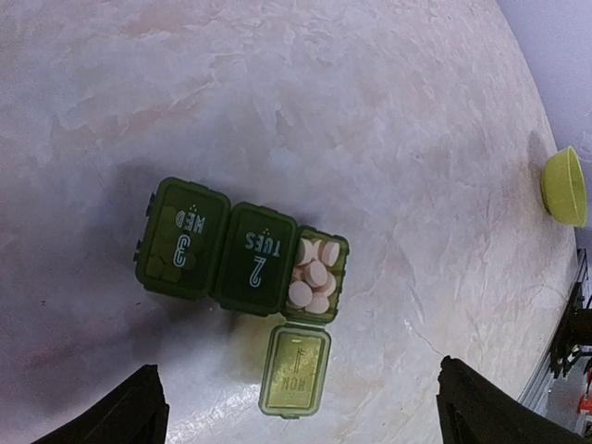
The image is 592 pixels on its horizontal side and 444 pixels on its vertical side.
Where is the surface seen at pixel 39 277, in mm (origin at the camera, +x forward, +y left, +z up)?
(102, 104, -22)

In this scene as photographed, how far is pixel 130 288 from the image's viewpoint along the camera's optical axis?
121 mm

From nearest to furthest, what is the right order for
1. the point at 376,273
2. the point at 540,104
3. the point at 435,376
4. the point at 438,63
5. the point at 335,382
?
the point at 335,382 < the point at 376,273 < the point at 435,376 < the point at 438,63 < the point at 540,104

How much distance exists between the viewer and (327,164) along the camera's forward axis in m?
0.18

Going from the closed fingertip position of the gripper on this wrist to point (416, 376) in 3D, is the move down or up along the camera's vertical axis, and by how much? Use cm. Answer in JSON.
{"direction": "down", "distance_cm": 5.5}

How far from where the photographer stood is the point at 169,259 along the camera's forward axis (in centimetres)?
10.7

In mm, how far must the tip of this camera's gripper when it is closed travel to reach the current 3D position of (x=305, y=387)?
42

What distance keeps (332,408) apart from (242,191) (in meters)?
0.13

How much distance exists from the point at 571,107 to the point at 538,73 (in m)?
0.09

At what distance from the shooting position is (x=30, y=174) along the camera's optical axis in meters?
0.10

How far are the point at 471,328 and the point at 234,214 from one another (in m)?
0.22

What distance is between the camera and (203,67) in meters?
0.15

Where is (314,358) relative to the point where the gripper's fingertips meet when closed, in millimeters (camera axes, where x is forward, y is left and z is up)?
(41, -7, -9)

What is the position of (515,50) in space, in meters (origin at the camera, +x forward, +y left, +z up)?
(0.403, -0.361, 0.284)

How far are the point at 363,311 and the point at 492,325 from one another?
0.552ft

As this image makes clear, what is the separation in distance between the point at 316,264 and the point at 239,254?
36 mm

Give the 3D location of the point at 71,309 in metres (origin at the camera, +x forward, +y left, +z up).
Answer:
(0.107, 0.091, -0.035)

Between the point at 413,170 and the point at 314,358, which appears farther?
the point at 413,170

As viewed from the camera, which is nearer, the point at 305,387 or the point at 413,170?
the point at 305,387

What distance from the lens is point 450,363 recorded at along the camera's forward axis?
3.44 inches

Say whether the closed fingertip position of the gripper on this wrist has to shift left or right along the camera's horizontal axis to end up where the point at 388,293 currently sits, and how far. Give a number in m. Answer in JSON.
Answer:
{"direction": "right", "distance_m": 0.054}

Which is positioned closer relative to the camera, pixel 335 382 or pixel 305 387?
pixel 305 387

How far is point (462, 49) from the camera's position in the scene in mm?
288

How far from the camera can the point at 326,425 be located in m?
0.16

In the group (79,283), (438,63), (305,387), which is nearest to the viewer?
(79,283)

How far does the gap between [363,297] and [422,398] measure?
0.328ft

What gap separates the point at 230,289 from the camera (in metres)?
0.12
